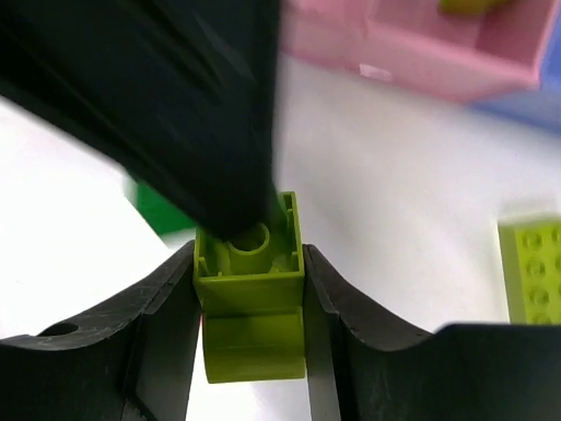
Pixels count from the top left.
- Say the depth of the loose yellow-green lego seen at x=538, y=268. Tell me briefly.
- 23.8 cm.
- Length of the straight line joining the spot at pixel x=299, y=265 and the loose yellow-green lego seen at x=538, y=268? Tell me briefly.
- They're about 17.8 cm apart.
- depth of the smaller pink bin seen at x=434, y=27
Tell me briefly.
- The camera is 23.7 cm from the smaller pink bin seen at x=434, y=27.
- Which would the camera see as farther away: the spot at pixel x=328, y=59 or the spot at pixel x=164, y=195? Tell me briefly.
- The spot at pixel x=328, y=59, I'd say.
- Tell me: the spot at pixel x=193, y=316 or the spot at pixel x=443, y=85, which is nearer the camera? Tell me briefly.
- The spot at pixel x=193, y=316, by the look of it.
